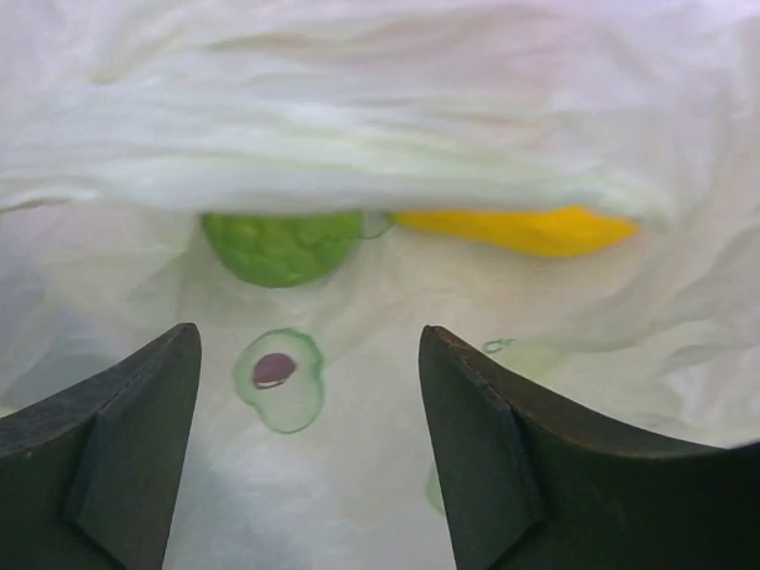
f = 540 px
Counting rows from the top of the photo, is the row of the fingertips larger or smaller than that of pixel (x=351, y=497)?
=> Smaller.
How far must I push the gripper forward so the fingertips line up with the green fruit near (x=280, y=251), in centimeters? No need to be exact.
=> 9 centimeters.
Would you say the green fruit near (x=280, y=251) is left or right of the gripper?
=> Left.
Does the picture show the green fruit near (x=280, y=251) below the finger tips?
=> No.
